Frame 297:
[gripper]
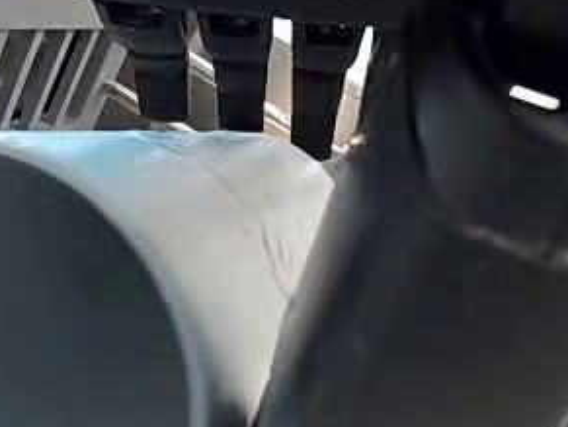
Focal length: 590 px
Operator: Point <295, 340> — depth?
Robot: about 0.063m
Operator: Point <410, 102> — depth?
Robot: about 0.050m
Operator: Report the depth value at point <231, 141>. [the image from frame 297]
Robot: about 0.140m
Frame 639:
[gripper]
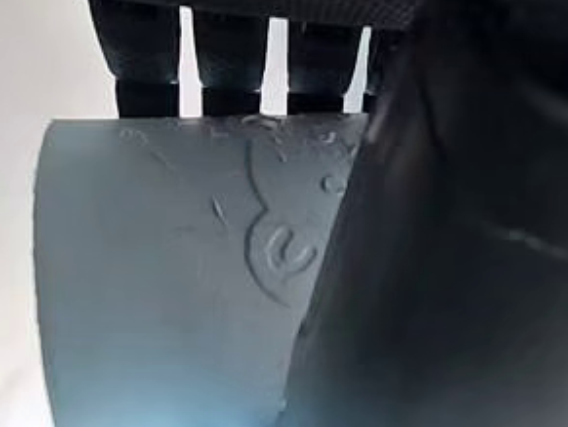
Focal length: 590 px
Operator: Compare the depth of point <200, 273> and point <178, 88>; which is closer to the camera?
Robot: point <200, 273>
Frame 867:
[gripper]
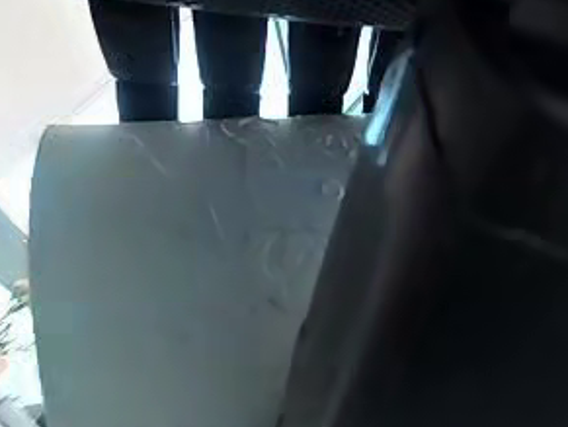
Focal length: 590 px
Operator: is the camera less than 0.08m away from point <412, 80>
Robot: yes
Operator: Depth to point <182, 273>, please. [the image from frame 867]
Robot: about 0.101m
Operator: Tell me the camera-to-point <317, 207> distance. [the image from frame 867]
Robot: about 0.102m
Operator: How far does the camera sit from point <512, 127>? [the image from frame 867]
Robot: about 0.044m
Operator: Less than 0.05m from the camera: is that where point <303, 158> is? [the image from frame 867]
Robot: no
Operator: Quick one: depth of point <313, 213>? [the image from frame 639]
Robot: about 0.102m
